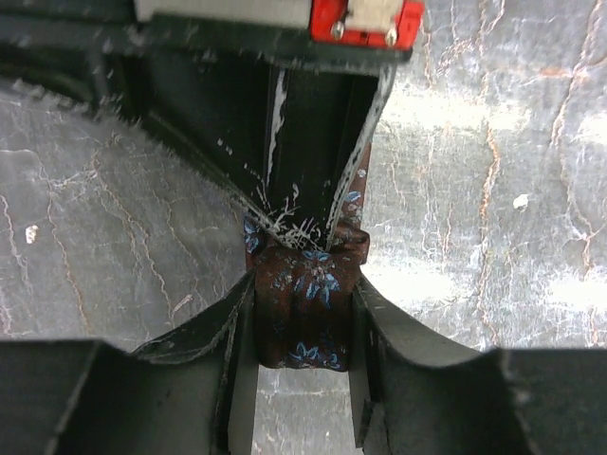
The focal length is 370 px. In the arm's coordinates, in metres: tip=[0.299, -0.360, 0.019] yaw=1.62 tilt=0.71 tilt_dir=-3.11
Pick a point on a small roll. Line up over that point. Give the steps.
Small roll: at (305, 313)
Spot straight below the gripper: (304, 275)
Offset right in the picture ≈ 0.000 m
Offset up in the picture ≈ -0.003 m
Picture right, in the arm's axes = (cos(yaw), sin(yaw)) = (cos(1.62), sin(1.62)) = (-0.049, 0.999)
Picture up, in the arm's axes = (-sin(yaw), cos(yaw)) = (-0.999, -0.049)
Move = offset right × picture right + offset up × picture up = 0.000 × (-0.049, 0.999) + (-0.003) × (-0.999, -0.049) = (0.003, 0.000) m
Target = tip + move = (0.299, -0.360) + (0.003, 0.000) = (0.302, -0.360) m
Length of the move = √(0.003² + 0.000²) = 0.003 m
Lined up already (within 0.02 m)? 0.003 < 0.02, so yes
